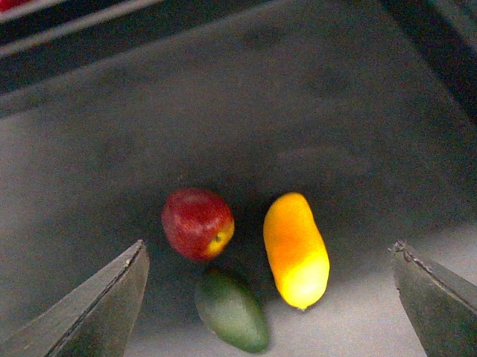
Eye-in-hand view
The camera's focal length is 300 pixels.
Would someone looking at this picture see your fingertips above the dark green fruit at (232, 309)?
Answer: Yes.
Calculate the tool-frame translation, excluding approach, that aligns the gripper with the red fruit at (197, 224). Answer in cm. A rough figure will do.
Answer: The gripper should go 5 centimetres left and 10 centimetres down.
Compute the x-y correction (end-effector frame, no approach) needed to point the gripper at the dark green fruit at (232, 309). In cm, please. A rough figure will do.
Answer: Move 1 centimetre left and 16 centimetres down.
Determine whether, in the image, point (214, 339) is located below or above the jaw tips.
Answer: In the image, point (214, 339) is below the jaw tips.
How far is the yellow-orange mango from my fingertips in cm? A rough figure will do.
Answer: 17 centimetres, roughly.
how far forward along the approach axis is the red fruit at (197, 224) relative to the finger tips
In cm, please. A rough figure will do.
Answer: It's 14 centimetres.
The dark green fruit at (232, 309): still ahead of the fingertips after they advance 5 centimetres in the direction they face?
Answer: yes
